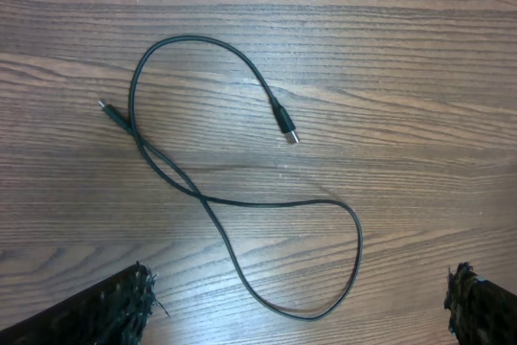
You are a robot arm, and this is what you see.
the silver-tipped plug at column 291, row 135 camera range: 31.4 centimeters.
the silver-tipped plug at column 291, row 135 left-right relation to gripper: Left.
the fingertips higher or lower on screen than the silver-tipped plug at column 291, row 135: Lower.
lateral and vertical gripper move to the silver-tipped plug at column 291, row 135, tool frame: Left 1.3 centimeters; down 3.2 centimeters.
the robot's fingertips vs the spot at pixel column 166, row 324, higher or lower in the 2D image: Higher.
